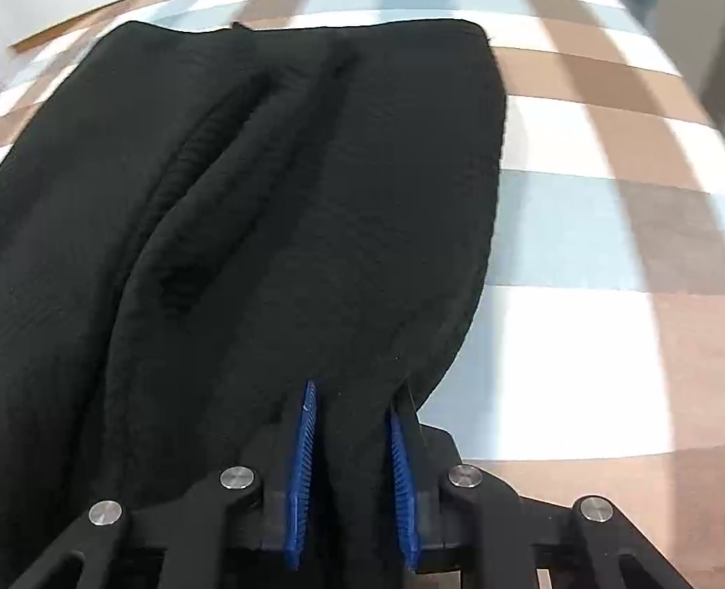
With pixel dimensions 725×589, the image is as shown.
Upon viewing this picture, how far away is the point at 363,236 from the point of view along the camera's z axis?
0.166 metres

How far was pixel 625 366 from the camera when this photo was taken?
146mm

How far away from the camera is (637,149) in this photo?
0.698 ft

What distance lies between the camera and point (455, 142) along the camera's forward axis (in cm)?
19.0

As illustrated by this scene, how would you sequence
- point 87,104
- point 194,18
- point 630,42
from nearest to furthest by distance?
1. point 87,104
2. point 630,42
3. point 194,18

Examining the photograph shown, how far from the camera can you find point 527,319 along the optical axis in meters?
0.161

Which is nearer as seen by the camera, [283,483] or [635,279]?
[283,483]

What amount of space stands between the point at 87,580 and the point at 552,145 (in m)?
0.258

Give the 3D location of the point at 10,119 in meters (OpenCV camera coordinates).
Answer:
(-0.387, -0.192, 0.335)

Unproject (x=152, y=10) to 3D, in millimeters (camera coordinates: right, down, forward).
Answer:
(-267, -366, 427)

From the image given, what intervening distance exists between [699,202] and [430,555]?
0.781ft

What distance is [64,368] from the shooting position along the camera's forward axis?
132 mm

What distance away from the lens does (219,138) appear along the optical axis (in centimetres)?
18.9

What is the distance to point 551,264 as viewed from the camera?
0.175m

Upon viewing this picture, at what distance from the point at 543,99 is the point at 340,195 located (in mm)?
162

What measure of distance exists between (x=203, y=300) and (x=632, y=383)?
0.166 metres

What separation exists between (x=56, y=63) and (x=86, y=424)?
523mm

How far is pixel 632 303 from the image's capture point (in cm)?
16.2

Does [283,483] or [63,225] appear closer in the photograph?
[283,483]

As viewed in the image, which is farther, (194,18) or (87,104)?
(194,18)

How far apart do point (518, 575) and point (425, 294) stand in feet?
0.353

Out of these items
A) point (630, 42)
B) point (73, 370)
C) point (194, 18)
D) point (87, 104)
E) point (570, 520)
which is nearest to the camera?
point (570, 520)

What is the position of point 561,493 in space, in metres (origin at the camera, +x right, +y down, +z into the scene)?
(0.065, 0.065, 0.122)
